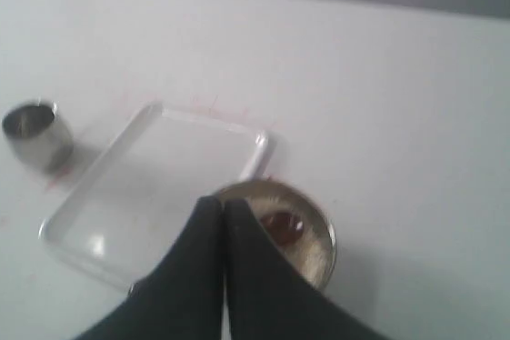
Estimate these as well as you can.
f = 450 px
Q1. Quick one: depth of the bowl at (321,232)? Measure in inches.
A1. 17.5 in.

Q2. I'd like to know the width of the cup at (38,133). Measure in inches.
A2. 3.0 in.

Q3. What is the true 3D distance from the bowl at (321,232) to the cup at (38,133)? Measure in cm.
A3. 35.3 cm.

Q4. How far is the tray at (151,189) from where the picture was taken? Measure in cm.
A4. 56.1 cm.

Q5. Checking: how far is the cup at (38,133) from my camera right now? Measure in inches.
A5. 21.8 in.

